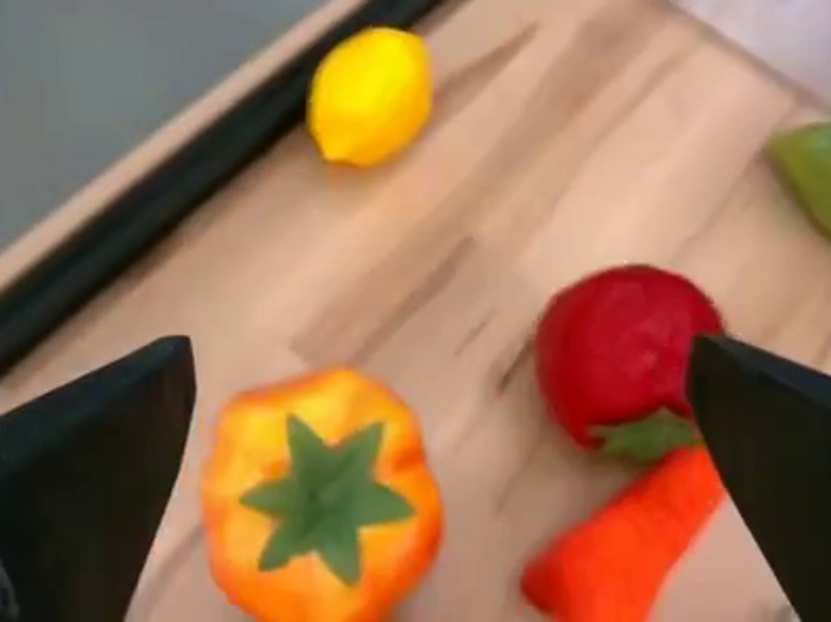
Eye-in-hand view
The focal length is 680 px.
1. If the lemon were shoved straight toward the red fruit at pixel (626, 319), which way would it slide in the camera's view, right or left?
right
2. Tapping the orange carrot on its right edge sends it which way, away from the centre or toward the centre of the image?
toward the centre
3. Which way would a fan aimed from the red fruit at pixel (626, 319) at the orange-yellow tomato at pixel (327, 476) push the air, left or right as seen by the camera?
left
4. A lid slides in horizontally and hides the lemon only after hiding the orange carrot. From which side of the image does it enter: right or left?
right
